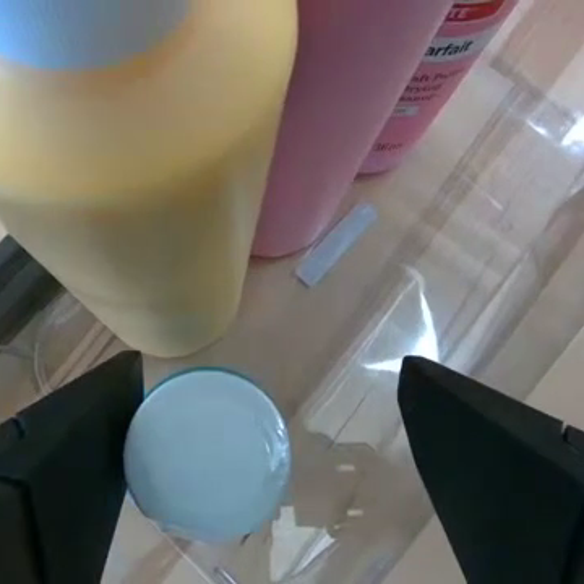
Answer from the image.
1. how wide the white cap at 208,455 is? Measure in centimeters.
Approx. 2.6 centimeters.
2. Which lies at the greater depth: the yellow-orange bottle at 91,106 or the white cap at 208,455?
The white cap.
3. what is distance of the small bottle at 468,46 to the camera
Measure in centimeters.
Approx. 12.9 centimeters.
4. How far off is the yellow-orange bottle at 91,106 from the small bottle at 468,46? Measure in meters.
Approx. 0.116 meters.
